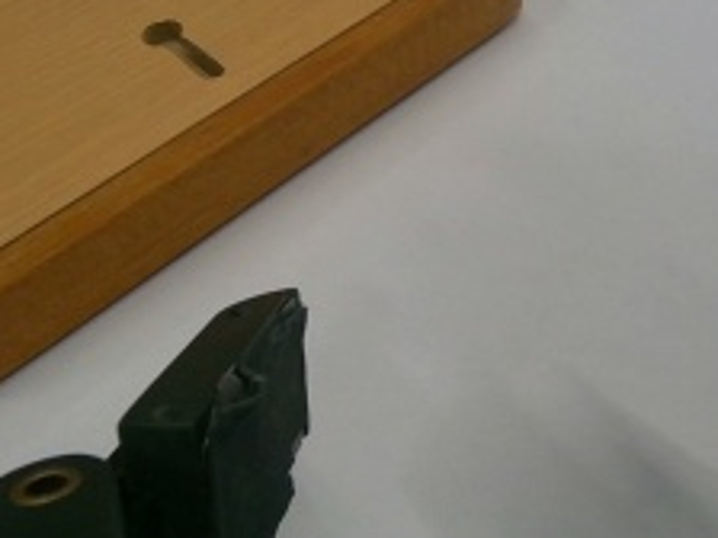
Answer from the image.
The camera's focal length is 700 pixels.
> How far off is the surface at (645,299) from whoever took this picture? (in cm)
Roughly 13.8 centimeters.
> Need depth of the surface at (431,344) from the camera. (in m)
I'd say 0.141 meters.
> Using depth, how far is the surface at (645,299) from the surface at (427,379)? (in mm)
It's about 49 millimeters.
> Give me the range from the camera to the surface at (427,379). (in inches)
The camera is 5.4 inches from the surface at (427,379).
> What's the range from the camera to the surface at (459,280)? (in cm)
Somewhere near 14.9 centimeters.
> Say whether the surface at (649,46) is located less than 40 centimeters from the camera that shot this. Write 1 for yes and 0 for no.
1
